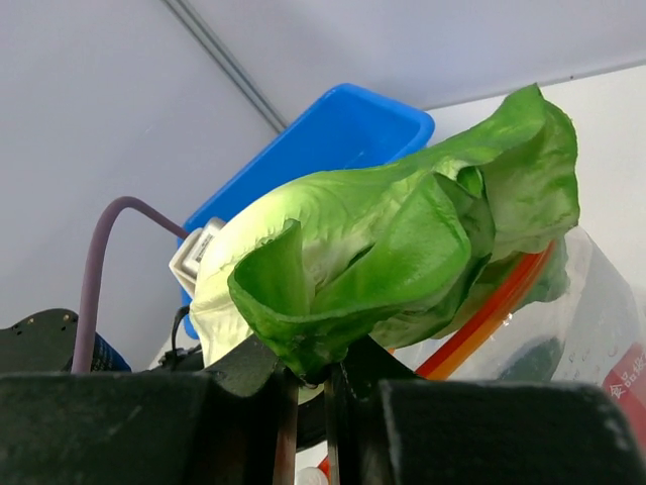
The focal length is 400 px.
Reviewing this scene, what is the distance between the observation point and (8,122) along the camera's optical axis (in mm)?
631

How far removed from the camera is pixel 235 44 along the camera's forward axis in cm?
83.1

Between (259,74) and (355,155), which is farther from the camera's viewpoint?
(259,74)

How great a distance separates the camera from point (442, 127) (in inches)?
25.15

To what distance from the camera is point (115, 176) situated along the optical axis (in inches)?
29.20

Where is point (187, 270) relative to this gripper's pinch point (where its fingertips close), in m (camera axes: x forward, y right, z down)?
(0.104, -0.083, -0.005)

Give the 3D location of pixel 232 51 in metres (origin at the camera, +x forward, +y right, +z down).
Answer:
(0.850, -0.195, -0.421)

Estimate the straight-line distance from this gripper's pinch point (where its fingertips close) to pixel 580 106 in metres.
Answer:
0.51

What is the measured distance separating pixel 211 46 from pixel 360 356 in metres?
0.91

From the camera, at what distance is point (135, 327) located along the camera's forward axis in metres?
0.78

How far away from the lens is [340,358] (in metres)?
0.09

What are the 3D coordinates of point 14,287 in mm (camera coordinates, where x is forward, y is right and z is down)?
(650, -513, 69)

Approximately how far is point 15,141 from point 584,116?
839 mm

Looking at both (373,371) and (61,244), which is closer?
(373,371)

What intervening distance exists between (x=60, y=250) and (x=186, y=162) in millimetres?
291

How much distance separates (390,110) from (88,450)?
53.4cm

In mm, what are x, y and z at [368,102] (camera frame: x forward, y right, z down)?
(572, 67, -208)

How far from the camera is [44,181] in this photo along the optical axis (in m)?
0.67

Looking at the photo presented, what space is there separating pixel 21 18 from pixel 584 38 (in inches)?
33.12

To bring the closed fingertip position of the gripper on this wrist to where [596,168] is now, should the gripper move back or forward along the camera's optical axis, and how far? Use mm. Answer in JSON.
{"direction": "forward", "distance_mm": 279}

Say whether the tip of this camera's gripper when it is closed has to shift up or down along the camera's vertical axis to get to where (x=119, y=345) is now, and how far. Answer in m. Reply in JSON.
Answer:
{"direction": "down", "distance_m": 0.173}

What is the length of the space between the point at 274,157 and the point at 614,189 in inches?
19.03

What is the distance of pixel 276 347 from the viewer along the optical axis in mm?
87

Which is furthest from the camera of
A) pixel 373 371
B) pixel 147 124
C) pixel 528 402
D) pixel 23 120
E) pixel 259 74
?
pixel 259 74

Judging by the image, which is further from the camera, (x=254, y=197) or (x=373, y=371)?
(x=254, y=197)

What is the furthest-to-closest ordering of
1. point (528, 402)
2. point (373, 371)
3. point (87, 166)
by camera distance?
point (87, 166) > point (373, 371) > point (528, 402)

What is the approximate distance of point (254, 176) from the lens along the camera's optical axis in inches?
26.95
